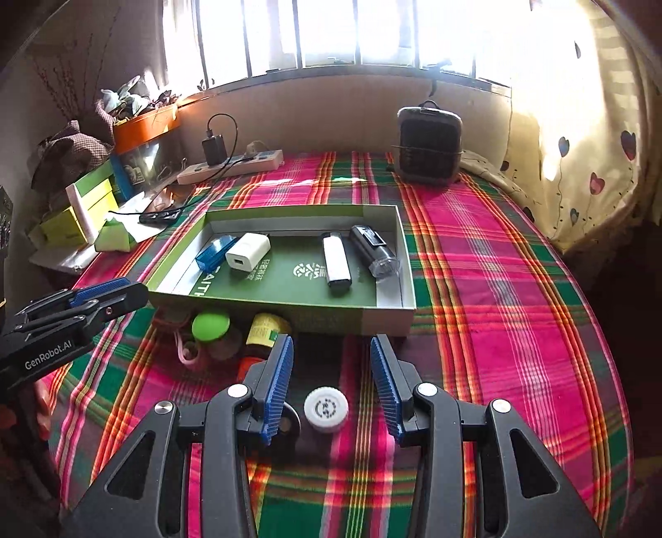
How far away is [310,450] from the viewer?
0.438 ft

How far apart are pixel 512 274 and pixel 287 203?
0.314 meters

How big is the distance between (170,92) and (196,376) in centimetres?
74.8

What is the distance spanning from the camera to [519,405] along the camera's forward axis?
133 millimetres

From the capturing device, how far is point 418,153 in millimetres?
366

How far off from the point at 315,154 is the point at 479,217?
0.394 metres

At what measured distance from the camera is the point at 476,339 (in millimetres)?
181

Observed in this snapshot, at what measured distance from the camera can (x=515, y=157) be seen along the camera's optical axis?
0.433 metres

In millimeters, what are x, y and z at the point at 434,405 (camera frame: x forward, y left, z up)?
(67, -33, -40)

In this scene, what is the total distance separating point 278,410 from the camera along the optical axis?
80mm

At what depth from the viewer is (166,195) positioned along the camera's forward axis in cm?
40.5

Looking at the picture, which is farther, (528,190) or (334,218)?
(528,190)

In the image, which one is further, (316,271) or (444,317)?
(316,271)

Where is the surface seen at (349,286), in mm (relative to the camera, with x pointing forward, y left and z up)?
(232, -18, -8)

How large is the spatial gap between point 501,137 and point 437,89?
187 millimetres

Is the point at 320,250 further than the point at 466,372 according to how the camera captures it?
Yes

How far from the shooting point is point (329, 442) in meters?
0.137

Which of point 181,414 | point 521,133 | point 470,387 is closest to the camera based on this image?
point 181,414

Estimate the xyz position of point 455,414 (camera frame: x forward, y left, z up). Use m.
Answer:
(0.062, -0.038, -0.041)

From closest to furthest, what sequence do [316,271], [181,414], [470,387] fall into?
[181,414] < [470,387] < [316,271]

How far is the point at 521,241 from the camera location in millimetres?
271

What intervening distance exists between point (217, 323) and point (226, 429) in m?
0.130

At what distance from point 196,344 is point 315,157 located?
0.485 metres
